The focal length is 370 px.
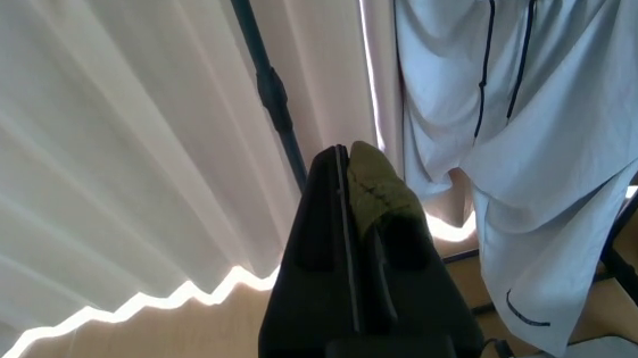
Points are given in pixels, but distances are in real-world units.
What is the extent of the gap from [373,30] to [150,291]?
1100 mm

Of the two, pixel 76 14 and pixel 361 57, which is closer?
pixel 76 14

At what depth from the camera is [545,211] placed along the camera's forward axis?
0.51 metres

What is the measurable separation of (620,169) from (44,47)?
2.615 ft

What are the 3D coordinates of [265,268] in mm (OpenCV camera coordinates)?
(-176, 296, 1226)

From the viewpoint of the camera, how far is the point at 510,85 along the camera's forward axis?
0.45m

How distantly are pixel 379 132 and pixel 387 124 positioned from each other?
0.109ft

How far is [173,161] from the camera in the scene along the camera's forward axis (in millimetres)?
794

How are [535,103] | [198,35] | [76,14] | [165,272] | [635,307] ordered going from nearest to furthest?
[535,103], [76,14], [198,35], [635,307], [165,272]

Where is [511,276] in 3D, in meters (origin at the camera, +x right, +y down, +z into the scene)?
(0.371, 0.188, 0.708)

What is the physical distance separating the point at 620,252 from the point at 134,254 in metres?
1.37

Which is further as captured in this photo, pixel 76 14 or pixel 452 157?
pixel 452 157

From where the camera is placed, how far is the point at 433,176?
83.6cm

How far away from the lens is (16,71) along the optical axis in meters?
0.58

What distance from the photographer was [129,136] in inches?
29.69

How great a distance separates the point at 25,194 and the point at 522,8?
0.96m

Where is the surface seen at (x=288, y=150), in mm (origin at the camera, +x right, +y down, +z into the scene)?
(-47, -44, 573)

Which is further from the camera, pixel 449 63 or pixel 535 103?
pixel 449 63

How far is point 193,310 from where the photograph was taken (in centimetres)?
126.0

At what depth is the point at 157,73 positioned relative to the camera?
2.009 feet

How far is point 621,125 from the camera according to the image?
33.5 centimetres

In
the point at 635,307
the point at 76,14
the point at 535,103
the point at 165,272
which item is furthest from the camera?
the point at 165,272

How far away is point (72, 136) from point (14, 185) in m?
0.20
